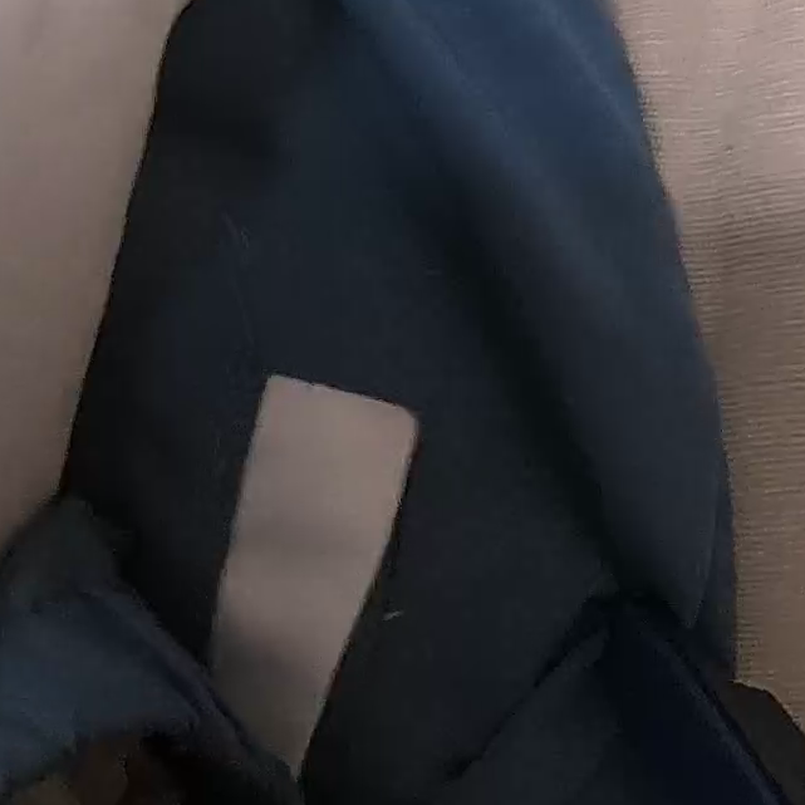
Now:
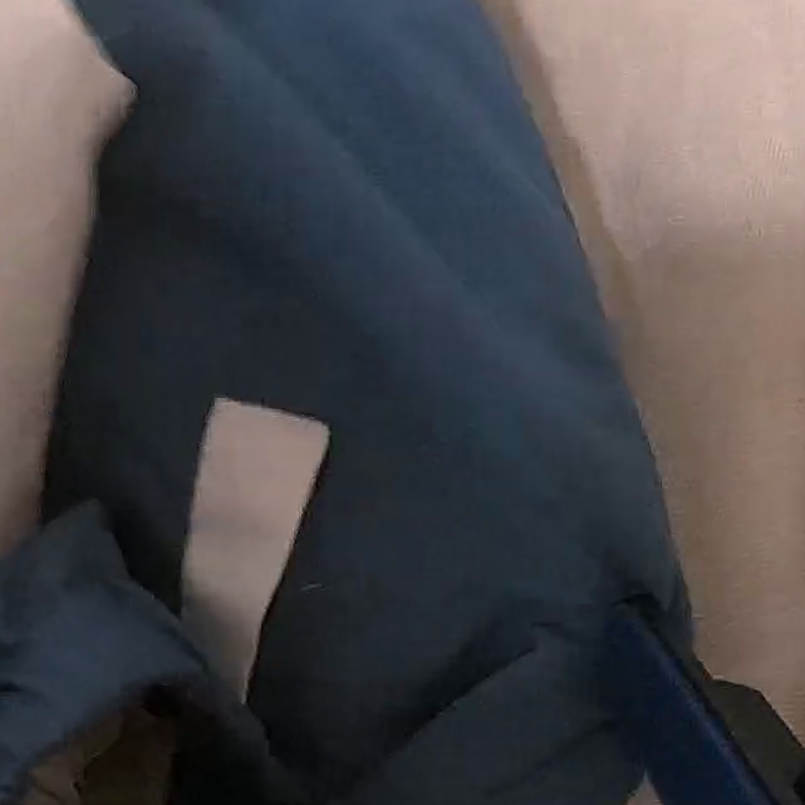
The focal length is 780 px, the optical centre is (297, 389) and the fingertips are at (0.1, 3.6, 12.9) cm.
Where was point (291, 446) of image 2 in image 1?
[365, 435]
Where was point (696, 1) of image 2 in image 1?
out of view
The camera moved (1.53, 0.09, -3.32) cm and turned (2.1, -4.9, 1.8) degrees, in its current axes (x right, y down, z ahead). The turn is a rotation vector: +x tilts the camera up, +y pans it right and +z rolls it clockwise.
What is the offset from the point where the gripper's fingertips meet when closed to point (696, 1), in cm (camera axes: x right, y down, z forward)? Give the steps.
In image 1: out of view, so can't triangulate
Depth by eye ≈ 13.5 cm
Right of the camera ≈ 8.5 cm
Down from the camera ≈ -8.3 cm
Offset = (right, down, depth) − fingertips = (8.5, -8.3, 13.5) − (0.1, 3.6, 12.9) = (8.4, -11.9, 0.6) cm
Would closing now pinch that exact spot? no
